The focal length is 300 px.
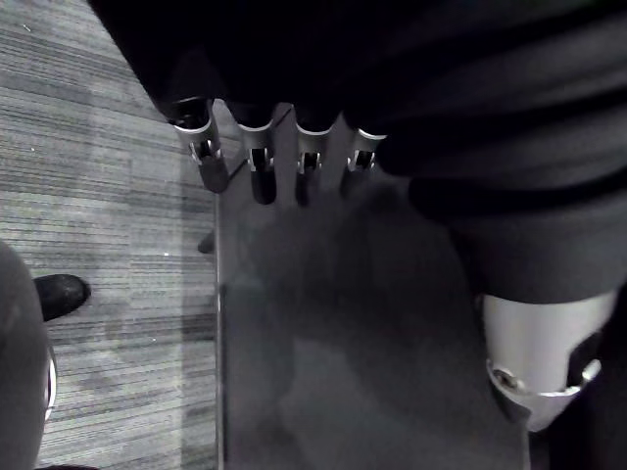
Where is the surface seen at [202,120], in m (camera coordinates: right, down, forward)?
(-0.044, -0.045, 0.111)

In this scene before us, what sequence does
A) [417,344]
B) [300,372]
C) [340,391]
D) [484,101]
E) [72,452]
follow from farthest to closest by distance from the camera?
[72,452] → [300,372] → [340,391] → [417,344] → [484,101]

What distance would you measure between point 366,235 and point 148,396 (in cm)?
56.6

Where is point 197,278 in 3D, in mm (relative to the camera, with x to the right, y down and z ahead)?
(-246, 73, 587)

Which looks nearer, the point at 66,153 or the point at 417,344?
the point at 417,344

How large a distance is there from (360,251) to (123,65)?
24.98 inches

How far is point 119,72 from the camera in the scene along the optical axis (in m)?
0.545

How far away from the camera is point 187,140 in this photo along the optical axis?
0.408 feet

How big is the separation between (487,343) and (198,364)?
612 mm

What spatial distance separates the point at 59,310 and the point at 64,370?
0.105 metres

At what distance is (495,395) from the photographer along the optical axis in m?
0.100

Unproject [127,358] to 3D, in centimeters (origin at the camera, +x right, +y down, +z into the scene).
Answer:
(-34.0, 20.6, 51.9)

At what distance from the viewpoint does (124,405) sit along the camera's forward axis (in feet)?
1.679

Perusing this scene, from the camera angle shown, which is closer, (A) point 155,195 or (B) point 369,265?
(B) point 369,265

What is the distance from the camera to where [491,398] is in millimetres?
123

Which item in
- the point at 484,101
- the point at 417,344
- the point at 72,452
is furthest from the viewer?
the point at 72,452

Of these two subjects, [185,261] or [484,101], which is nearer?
[484,101]

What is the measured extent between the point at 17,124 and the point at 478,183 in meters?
0.684

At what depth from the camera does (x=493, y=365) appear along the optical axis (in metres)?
0.078

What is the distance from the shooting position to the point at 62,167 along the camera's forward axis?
0.492 meters

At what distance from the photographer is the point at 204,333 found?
0.586 meters

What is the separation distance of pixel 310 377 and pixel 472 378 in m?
0.128

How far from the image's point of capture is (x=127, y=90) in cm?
54.9
